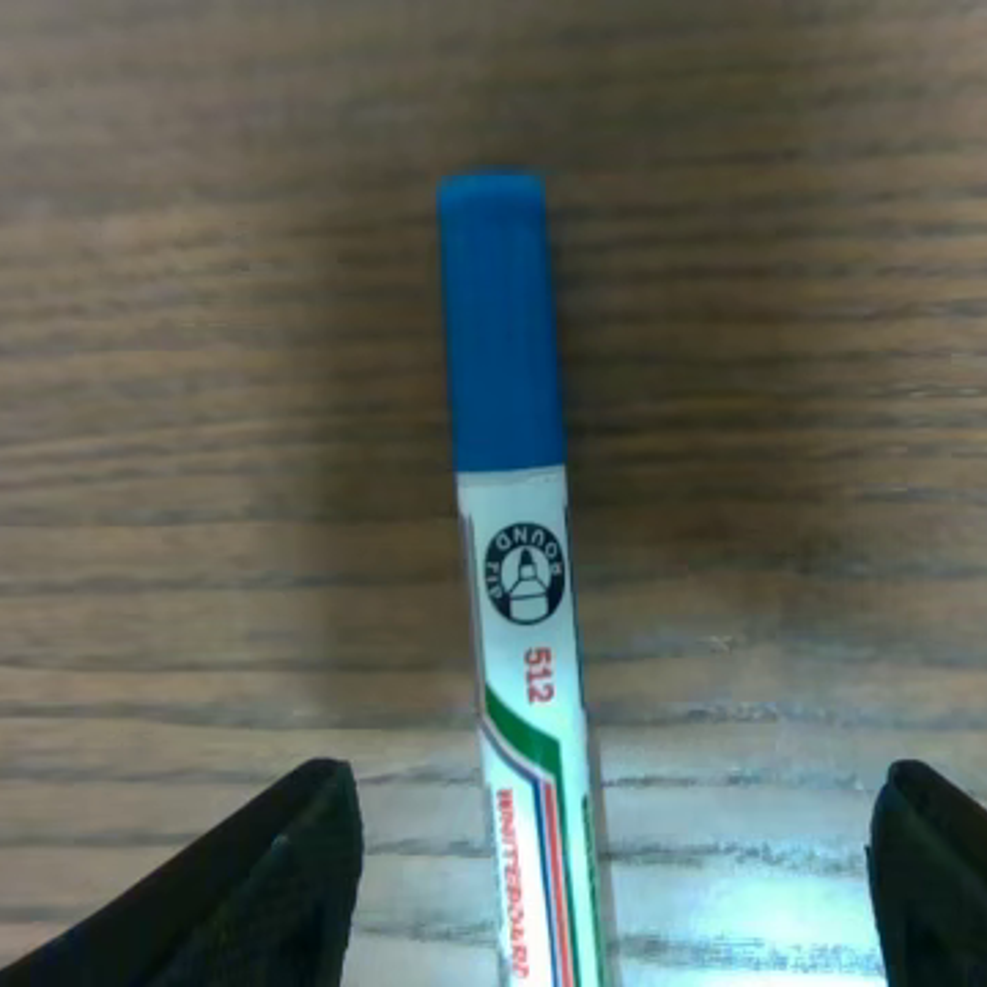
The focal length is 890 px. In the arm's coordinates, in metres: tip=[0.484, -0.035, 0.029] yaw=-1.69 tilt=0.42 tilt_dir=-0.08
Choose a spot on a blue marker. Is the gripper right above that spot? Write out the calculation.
Blue marker: pixel (511, 492)
Spot straight below the gripper: (603, 735)
Offset right in the picture ≈ -0.012 m
Offset up in the picture ≈ 0.033 m
Picture right, in the arm's axes = (cos(yaw), sin(yaw)) = (cos(-1.69), sin(-1.69)) = (-0.119, -0.993)
Picture up, in the arm's axes = (-sin(yaw), cos(yaw)) = (0.993, -0.119)
Move = offset right × picture right + offset up × picture up = -0.012 × (-0.119, -0.993) + 0.033 × (0.993, -0.119) = (0.034, 0.008) m
New position = tip + move = (0.484, -0.035) + (0.034, 0.008) = (0.518, -0.027) m
Distance to move = √(0.034² + 0.008²) = 0.035 m
Lined up (within 0.02 m)? 0.035 ≥ 0.02, so no
